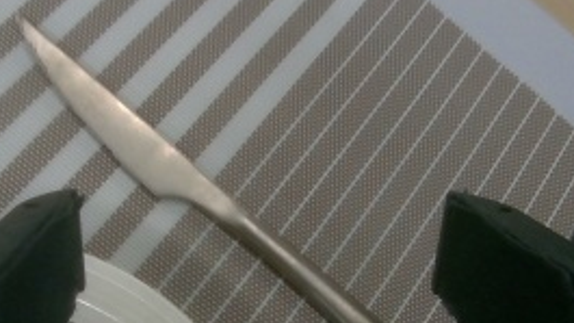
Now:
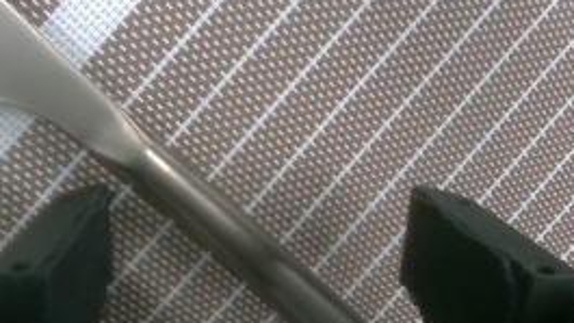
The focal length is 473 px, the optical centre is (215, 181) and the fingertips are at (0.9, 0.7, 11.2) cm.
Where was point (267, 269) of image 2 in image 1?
[317, 289]
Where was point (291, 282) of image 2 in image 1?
[333, 298]
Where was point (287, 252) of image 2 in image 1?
[327, 278]
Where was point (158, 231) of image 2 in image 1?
[252, 266]
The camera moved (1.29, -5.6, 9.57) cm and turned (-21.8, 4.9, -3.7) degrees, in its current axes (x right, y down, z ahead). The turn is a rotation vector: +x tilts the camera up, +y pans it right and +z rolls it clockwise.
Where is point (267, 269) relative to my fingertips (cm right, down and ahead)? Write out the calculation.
In image 1: (317, 289)
Lens distortion: small
With the camera's turn undone = (317, 289) rotated by (21.8, -4.9, 3.7) degrees = (273, 111)
Parallax in y = 111 - 269 = -158 px
Pixels from centre = 111 - 181 = -70 px
Depth = (focal length * move down - pixels from centre * move ahead) / parallax = (473 * (-5.6) - (-70) * 9.57) / (-158) = (-2648.8 - (-669.9)) / (-158) = -1978.9 / (-158) = 12.5 cm
Right of the camera = (x - centre x) * depth / focal length = (267 - 215) * 12.5 / 473 = 1.4 cm
Down from the camera = (y - centre y) * depth / focal length = (269 - 181) * 12.5 / 473 = 2.3 cm
Offset = (right, down, depth) - fingertips = (1.4, 2.3, 12.5) - (0.9, 0.7, 11.2) = (0.5, 1.6, 1.3) cm
Between the fingers? no
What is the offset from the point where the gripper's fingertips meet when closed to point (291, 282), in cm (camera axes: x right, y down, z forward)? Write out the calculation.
In image 1: (333, 298)
Lens distortion: small
With the camera's turn undone = (333, 298) rotated by (21.8, -4.9, 3.7) degrees = (287, 121)
Parallax in y = 121 - 282 = -161 px
Pixels from centre = 121 - 181 = -60 px
Depth = (focal length * move down - pixels from centre * move ahead) / parallax = (473 * (-5.6) - (-60) * 9.57) / (-161) = (-2648.8 - (-574.2)) / (-161) = -2074.6 / (-161) = 12.9 cm
Right of the camera = (x - centre x) * depth / focal length = (291 - 215) * 12.9 / 473 = 2.1 cm
Down from the camera = (y - centre y) * depth / focal length = (282 - 181) * 12.9 / 473 = 2.8 cm
Offset = (right, down, depth) - fingertips = (2.1, 2.8, 12.9) - (0.9, 0.7, 11.2) = (1.2, 2.1, 1.7) cm
Between the fingers? no
